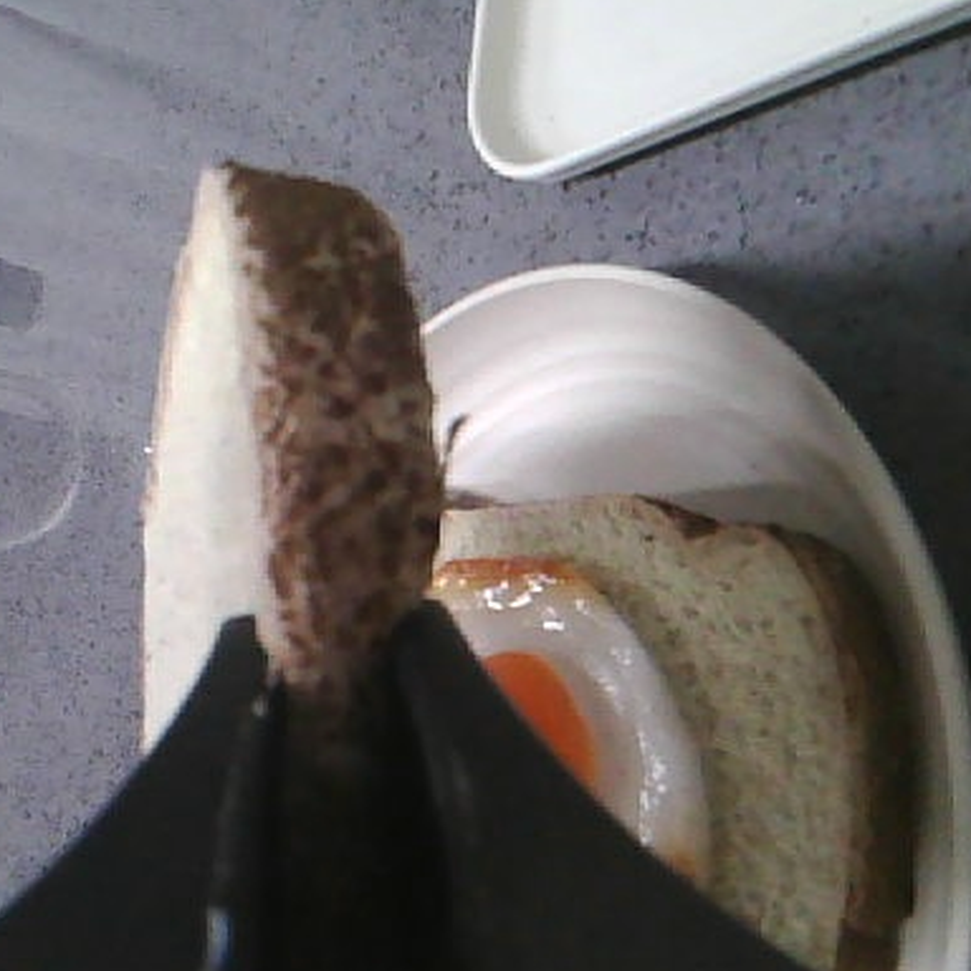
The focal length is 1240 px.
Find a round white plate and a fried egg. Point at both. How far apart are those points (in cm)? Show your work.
Round white plate: at (587, 378), depth ≈ 26.2 cm
Fried egg: at (552, 643), depth ≈ 22.5 cm
Offset across the image ≈ 5.0 cm
Depth offset = 26.2 − 22.5 = 3.7 cm
Total distance = √(offset across the image² + depth offset²) = √(5.0² + 3.7²) = 6.2 cm
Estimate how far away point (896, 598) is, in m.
0.185
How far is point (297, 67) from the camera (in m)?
0.439
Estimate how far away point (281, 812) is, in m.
0.096
